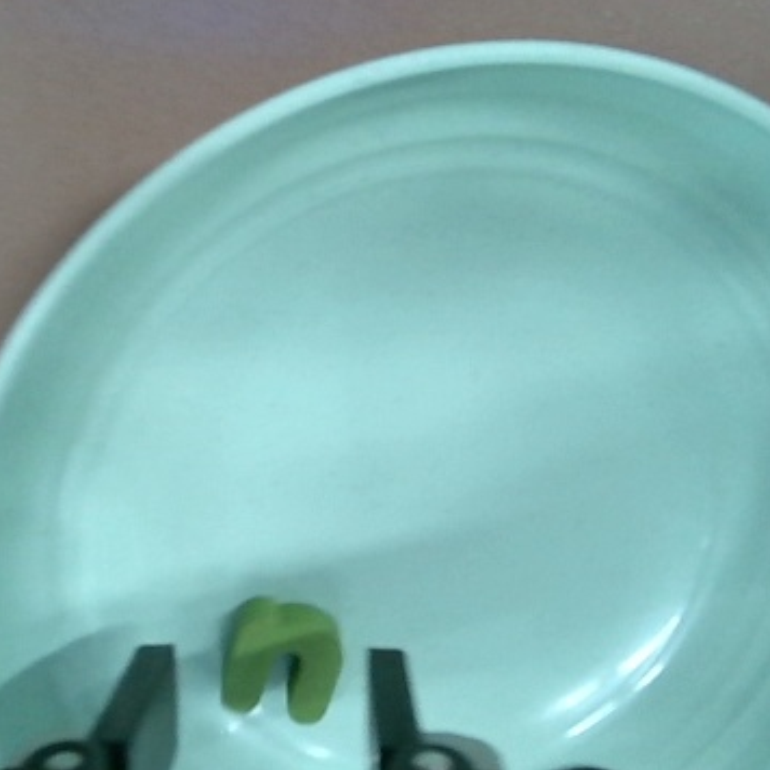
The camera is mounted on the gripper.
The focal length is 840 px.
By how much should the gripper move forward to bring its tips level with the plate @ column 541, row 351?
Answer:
around 1cm
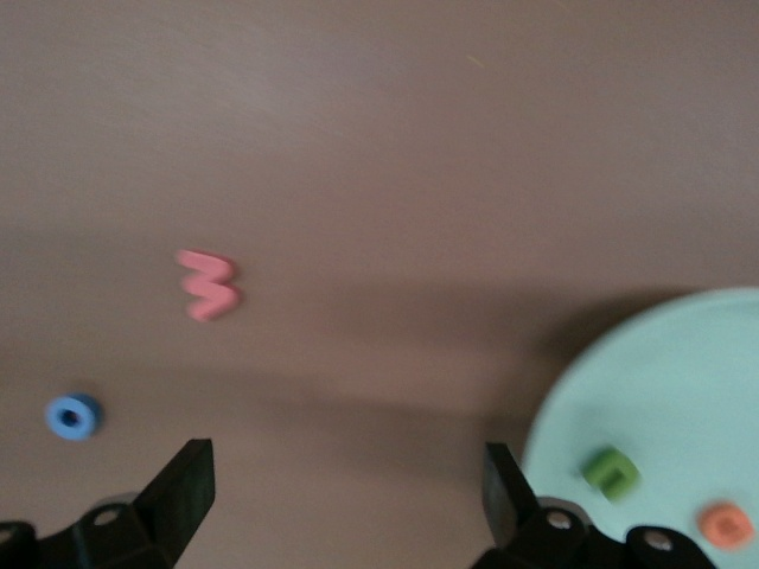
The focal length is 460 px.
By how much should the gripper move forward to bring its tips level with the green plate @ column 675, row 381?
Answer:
around 7cm
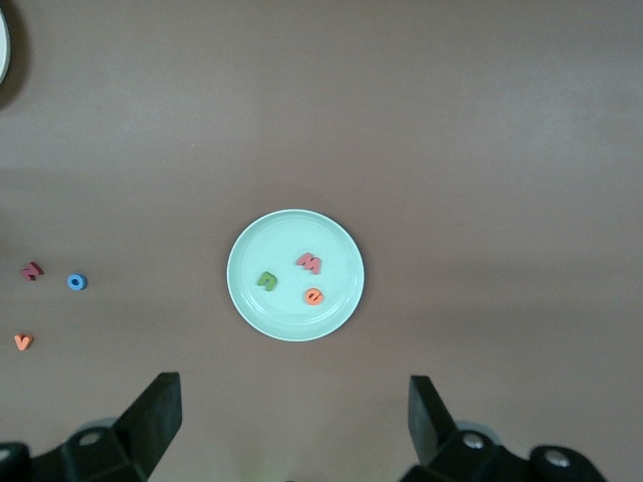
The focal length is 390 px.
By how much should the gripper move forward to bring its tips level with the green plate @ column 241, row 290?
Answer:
around 41cm
